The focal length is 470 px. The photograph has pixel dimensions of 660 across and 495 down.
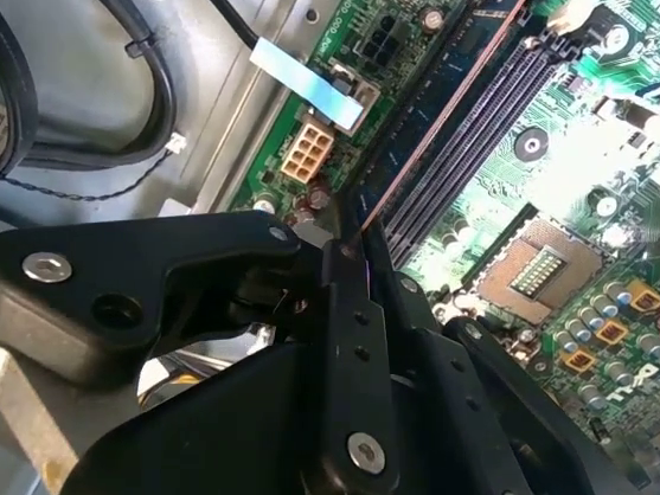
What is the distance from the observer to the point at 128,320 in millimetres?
71

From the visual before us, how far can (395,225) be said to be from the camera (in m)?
0.17

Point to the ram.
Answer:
(450, 104)

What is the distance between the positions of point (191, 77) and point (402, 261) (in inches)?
3.94

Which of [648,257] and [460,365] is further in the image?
[648,257]

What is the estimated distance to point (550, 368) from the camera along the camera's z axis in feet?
0.69

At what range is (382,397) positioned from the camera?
0.07 metres

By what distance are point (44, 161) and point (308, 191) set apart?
0.09 m

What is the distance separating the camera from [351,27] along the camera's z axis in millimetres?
141

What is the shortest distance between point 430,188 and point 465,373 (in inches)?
3.38

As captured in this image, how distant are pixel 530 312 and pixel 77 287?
17.5cm

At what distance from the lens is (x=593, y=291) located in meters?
0.19

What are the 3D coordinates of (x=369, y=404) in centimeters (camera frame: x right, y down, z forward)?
(0.6, 2.4, 7.1)

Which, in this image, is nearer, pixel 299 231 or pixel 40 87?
pixel 299 231

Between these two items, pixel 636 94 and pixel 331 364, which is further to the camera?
pixel 636 94

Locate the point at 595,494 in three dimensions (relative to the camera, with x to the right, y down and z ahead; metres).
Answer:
(0.044, 0.041, 0.077)

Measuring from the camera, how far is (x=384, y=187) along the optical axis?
0.14m

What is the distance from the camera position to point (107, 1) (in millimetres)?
140
